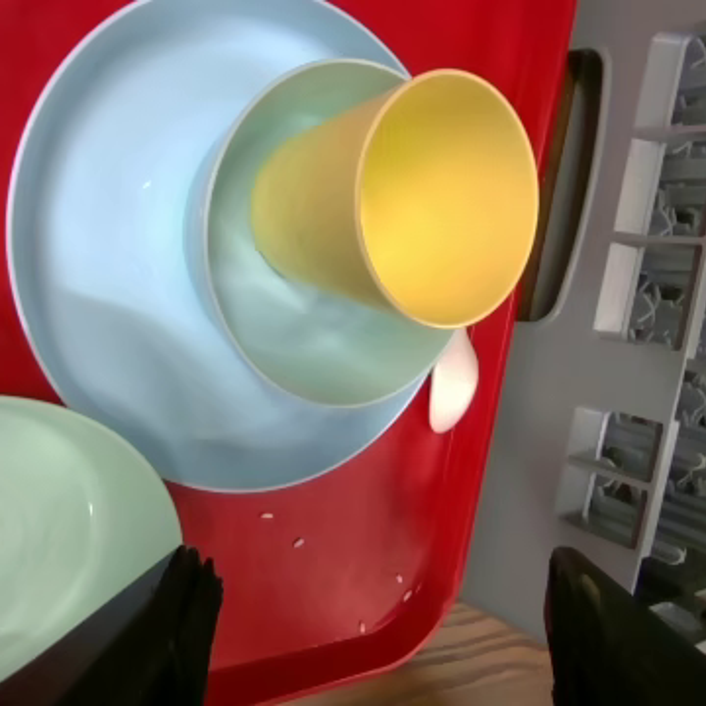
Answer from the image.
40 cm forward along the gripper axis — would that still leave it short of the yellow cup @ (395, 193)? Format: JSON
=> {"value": false}
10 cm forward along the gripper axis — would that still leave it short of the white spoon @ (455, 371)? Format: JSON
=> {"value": true}
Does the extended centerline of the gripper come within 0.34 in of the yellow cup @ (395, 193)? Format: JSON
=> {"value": false}
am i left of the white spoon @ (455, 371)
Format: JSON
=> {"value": true}
